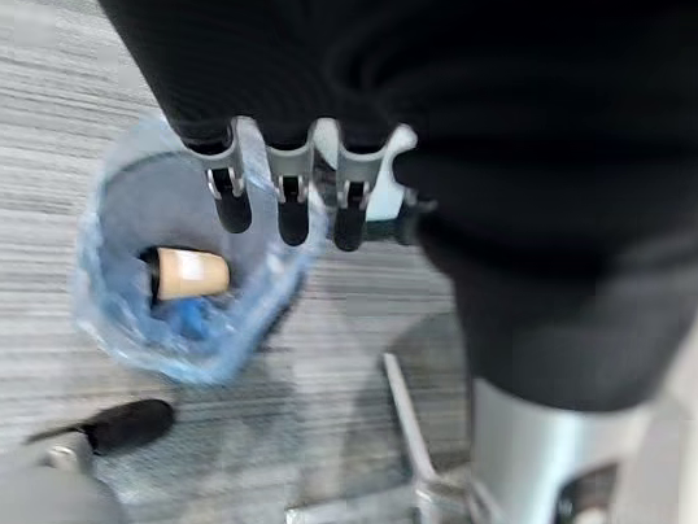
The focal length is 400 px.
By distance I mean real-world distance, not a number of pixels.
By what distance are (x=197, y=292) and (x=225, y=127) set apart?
410mm

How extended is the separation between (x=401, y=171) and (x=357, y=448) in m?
0.63

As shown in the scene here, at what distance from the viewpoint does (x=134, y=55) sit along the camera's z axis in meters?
0.08

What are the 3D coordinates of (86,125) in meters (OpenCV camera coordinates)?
(-0.366, -0.189, 0.596)

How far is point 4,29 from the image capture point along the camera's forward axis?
23.52 inches

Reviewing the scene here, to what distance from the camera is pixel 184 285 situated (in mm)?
482

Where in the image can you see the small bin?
(184, 280)

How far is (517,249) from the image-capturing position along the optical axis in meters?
0.05

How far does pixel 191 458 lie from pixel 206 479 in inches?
1.43

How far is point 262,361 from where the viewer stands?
1.965 ft

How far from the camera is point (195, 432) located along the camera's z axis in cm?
54.8

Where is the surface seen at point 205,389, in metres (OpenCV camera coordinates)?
(-0.202, 0.181, 0.565)

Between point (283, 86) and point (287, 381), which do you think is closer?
point (283, 86)

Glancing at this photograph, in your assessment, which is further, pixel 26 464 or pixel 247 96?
pixel 26 464

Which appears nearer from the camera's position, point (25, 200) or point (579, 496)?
point (579, 496)

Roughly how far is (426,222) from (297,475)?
61.5 cm

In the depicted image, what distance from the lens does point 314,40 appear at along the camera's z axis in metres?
0.06

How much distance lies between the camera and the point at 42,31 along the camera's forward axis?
61.3cm
